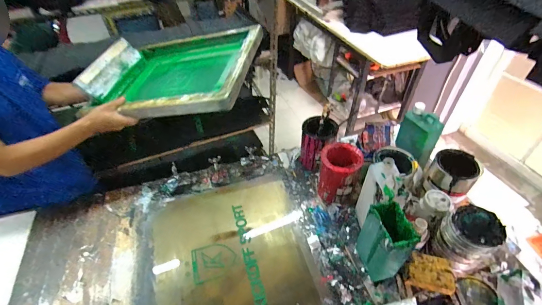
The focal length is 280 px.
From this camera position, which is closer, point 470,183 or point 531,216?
point 470,183

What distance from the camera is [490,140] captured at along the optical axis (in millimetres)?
2097

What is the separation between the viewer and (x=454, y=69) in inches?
77.04

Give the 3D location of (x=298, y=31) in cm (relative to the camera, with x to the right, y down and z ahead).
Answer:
(24.2, -106.5, 248.7)

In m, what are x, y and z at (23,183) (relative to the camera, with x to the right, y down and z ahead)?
(-0.707, 0.089, 0.804)

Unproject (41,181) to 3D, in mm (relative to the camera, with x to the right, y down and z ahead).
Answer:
(-685, 86, 840)

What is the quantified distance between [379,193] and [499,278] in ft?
1.178

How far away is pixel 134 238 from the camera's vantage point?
2.546 ft

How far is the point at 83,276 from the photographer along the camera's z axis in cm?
70.1

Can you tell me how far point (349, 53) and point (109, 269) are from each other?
6.043 feet

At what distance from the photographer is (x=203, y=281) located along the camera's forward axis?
2.255 ft

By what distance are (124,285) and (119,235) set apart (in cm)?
14.8

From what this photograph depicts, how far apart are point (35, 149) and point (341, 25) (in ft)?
6.280

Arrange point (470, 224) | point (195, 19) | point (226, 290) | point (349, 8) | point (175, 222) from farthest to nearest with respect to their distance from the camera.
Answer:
point (349, 8) > point (195, 19) > point (175, 222) > point (226, 290) > point (470, 224)

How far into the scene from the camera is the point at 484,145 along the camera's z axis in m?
2.125

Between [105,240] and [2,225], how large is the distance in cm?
31.0

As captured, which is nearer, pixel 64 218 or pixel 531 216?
pixel 64 218

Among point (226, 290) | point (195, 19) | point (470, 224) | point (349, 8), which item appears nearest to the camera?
point (470, 224)

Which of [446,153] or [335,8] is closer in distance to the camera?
[446,153]

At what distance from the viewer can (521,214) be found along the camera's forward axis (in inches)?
65.72

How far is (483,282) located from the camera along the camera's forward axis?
2.126ft

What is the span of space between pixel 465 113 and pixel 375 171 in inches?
82.75

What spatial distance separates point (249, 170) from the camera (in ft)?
3.009
